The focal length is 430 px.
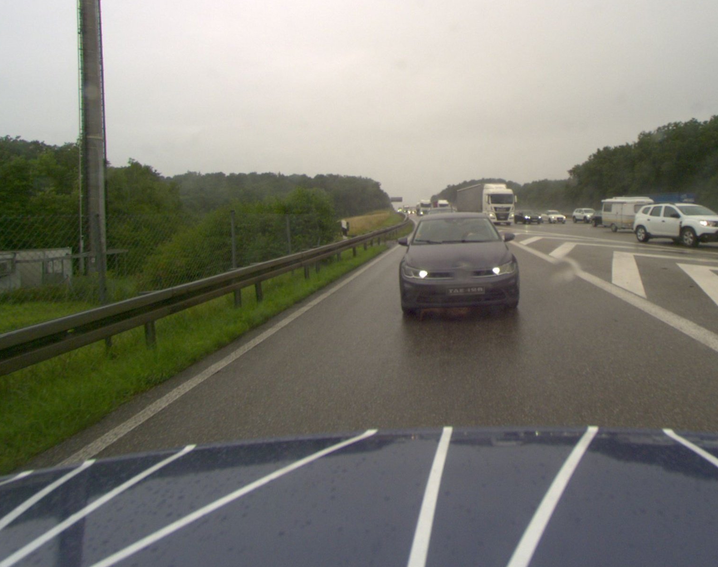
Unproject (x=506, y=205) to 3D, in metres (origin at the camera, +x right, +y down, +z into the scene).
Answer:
(14.26, -7.27, 38.42)

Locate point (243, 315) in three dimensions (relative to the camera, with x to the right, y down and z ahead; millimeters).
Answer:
(-1681, 440, 7512)

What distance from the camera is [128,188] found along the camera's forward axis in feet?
189

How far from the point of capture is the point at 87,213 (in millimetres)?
40711

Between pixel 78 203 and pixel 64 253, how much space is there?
5599mm

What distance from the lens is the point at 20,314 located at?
27.0 metres

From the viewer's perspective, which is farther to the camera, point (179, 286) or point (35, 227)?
point (35, 227)

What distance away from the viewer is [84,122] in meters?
39.6

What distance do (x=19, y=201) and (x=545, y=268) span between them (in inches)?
1784

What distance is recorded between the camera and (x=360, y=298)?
8712 mm

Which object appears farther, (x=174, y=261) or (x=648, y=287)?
(x=174, y=261)

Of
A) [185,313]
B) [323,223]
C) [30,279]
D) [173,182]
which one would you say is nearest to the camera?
[185,313]

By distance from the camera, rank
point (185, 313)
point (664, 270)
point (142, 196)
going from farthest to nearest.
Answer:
point (142, 196) → point (664, 270) → point (185, 313)

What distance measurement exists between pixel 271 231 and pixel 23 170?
3807 cm

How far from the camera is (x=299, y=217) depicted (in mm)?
13838

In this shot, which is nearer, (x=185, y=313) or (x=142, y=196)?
(x=185, y=313)

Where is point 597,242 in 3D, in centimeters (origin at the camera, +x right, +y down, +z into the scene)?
(994, -156, 1618)

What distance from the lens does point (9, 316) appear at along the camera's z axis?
26.8 meters

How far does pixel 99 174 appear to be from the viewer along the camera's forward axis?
40.6 metres

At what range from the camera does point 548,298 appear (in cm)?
699

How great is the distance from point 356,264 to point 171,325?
8249 mm

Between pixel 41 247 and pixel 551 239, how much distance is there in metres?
40.8

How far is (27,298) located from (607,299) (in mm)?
32776
